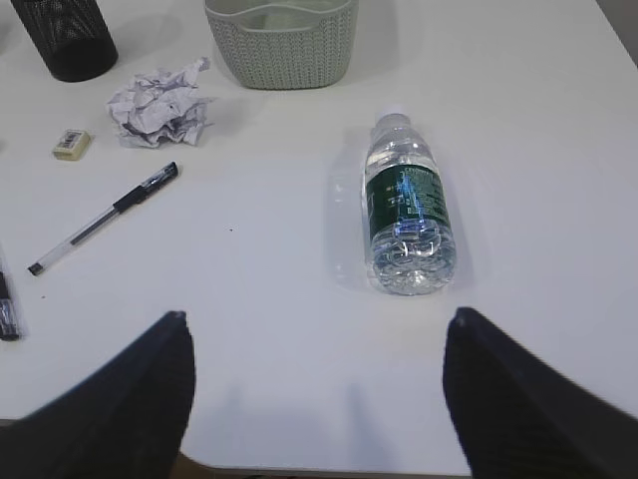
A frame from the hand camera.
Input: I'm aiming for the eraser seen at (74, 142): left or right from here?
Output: Left
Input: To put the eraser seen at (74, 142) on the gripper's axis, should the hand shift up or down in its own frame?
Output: Down
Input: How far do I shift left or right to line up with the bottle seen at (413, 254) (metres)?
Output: 0.070m to the right
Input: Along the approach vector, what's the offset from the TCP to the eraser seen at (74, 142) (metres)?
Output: ~0.378m
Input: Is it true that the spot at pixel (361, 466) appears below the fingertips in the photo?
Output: Yes
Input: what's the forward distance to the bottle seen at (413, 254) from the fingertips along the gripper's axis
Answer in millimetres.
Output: ~195mm
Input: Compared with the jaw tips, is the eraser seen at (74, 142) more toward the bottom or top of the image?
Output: Top
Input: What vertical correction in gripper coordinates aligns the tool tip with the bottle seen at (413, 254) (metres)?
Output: 0.088m down
